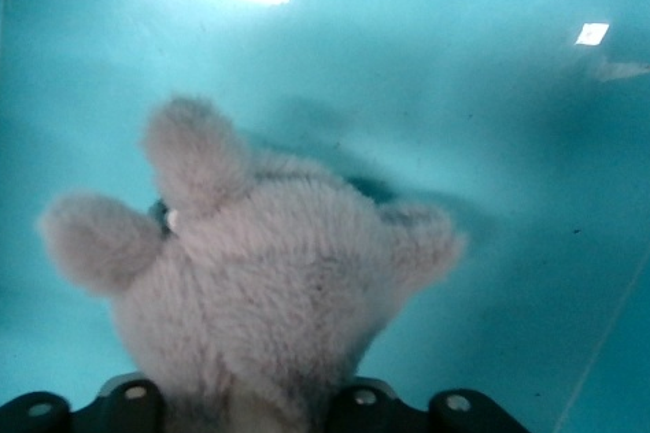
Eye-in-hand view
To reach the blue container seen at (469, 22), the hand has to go right.
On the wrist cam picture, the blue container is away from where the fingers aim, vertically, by 0.11 meters up.
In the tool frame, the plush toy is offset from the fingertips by 0.01 meters right, 0.04 meters up and 0.05 meters back.
